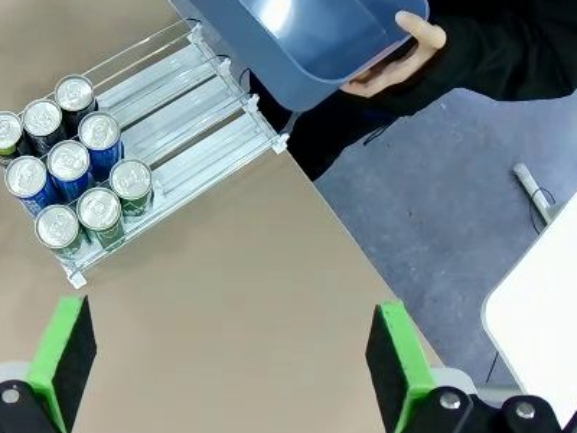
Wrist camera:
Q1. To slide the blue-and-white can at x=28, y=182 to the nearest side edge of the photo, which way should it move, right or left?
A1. left

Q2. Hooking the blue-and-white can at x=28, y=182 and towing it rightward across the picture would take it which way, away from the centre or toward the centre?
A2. toward the centre

